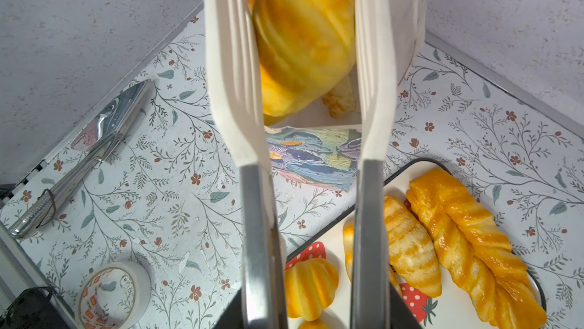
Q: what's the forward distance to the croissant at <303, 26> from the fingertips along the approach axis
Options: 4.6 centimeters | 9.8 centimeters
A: 4.6 centimeters
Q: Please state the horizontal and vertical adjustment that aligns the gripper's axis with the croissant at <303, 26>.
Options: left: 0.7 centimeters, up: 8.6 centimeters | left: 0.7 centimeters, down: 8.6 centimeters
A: left: 0.7 centimeters, up: 8.6 centimeters
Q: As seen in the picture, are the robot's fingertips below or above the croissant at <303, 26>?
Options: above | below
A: below
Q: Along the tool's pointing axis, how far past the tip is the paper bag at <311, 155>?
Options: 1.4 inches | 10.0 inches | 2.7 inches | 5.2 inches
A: 5.2 inches
